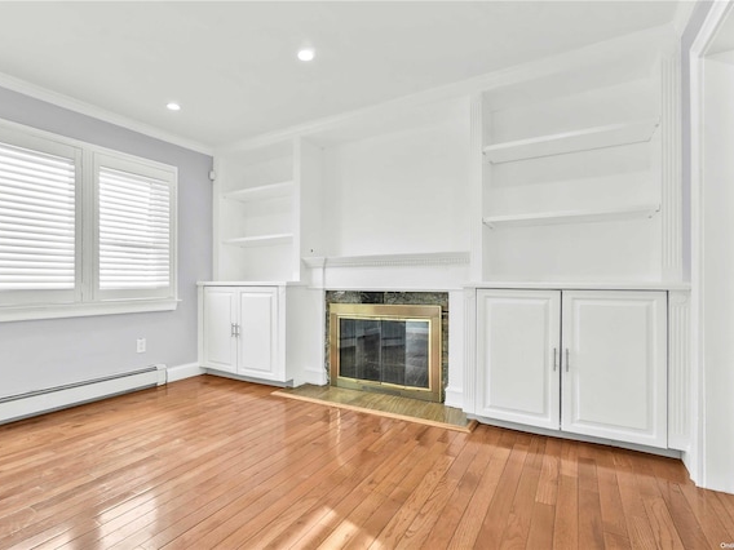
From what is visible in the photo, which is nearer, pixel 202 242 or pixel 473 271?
pixel 473 271

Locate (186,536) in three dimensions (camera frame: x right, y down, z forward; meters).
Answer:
(-0.71, 1.03, 1.55)

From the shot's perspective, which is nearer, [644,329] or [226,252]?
[644,329]

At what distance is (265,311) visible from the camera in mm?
3710

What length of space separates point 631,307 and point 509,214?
983 millimetres

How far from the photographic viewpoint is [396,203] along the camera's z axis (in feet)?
11.9

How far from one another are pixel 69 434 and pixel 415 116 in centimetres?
340

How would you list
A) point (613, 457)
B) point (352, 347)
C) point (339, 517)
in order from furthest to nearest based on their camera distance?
1. point (352, 347)
2. point (613, 457)
3. point (339, 517)

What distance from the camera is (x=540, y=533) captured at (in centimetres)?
161

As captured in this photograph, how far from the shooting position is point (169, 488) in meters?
1.91

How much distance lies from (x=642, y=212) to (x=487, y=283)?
1.05 metres

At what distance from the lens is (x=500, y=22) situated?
89.5 inches

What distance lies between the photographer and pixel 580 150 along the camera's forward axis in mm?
2885

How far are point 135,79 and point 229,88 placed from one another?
643 mm

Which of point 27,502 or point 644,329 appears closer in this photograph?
point 27,502

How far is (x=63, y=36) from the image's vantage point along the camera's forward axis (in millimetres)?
2299

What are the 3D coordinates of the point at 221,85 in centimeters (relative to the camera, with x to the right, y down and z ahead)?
(-108, -140, 293)

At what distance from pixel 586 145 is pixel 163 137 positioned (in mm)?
3651

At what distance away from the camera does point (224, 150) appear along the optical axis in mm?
4243

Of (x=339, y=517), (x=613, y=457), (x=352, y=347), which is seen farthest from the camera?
(x=352, y=347)

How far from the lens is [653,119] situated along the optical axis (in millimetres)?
2467

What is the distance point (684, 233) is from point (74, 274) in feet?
13.9

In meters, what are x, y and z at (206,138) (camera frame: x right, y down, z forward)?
(-1.64, -1.39, 4.01)
